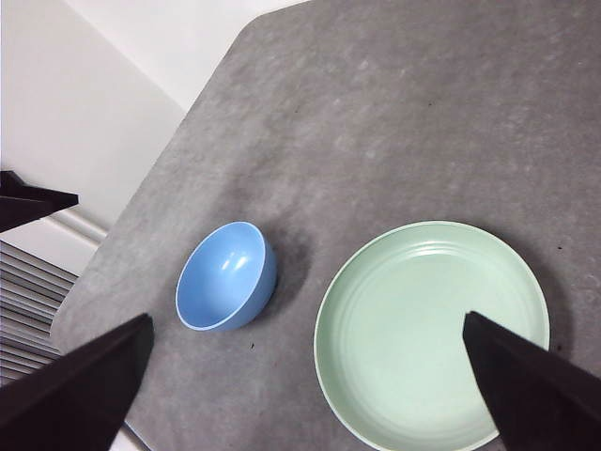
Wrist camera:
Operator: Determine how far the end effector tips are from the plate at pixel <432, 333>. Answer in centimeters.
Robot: 27 cm, roughly.
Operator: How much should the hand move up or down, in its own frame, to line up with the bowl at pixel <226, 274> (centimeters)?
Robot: Go 18 cm down.
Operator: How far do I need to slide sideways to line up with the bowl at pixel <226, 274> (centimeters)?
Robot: Best guess: 10 cm to the left.
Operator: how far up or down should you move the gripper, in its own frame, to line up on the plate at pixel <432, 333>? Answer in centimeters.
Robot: It's 15 cm down in the gripper's frame.
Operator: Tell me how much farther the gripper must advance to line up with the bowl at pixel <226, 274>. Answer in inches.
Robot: About 15 in along the axis.
